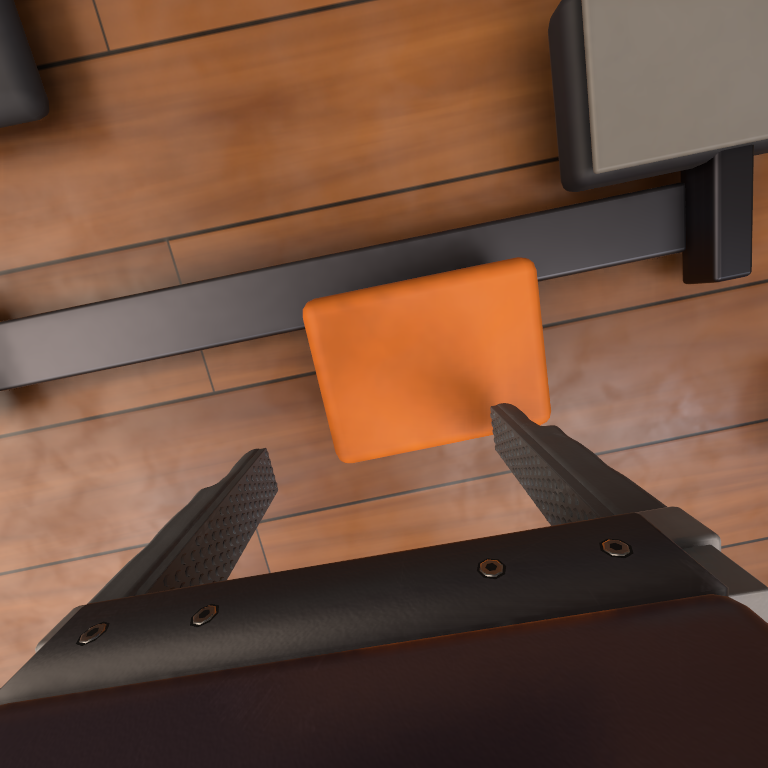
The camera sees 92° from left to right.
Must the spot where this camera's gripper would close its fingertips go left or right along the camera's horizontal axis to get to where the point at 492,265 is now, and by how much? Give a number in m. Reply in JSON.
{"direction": "right", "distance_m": 0.055}

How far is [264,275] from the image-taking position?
0.709ft

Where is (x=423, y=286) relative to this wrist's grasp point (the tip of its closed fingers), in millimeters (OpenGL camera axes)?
(21, 80, 4)

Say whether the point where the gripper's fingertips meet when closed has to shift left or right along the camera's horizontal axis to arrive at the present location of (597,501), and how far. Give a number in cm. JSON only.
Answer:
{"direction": "right", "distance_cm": 5.4}

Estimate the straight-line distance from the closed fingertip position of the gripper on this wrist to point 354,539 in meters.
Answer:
0.127

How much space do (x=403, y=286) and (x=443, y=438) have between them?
81 millimetres

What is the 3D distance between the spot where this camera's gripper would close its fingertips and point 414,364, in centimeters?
4.5

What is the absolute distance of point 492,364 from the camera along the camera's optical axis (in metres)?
0.187

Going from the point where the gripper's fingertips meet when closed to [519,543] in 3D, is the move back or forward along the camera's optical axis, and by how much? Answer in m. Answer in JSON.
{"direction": "back", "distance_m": 0.116}

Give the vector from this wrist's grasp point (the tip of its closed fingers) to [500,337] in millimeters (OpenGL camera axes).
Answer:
(60, 56, -2)

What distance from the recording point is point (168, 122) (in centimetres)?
21.4

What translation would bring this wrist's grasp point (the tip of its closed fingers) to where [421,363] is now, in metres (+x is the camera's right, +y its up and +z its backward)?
(0.020, 0.043, -0.003)

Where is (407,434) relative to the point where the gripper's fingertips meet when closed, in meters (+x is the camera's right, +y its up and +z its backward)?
(0.014, 0.006, -0.011)

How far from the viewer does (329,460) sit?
0.860 ft

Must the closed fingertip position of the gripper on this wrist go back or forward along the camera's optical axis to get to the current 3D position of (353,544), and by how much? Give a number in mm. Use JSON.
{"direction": "forward", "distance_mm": 94}

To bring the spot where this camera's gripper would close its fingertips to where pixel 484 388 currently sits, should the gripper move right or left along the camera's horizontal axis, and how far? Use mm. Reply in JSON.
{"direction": "right", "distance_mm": 53}

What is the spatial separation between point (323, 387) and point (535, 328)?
0.111 m

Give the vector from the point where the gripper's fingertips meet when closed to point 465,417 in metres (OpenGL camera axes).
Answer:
(0.044, 0.015, -0.010)

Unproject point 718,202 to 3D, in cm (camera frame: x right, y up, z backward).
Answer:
(18.1, 9.8, -19.9)

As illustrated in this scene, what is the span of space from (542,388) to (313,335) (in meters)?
0.121
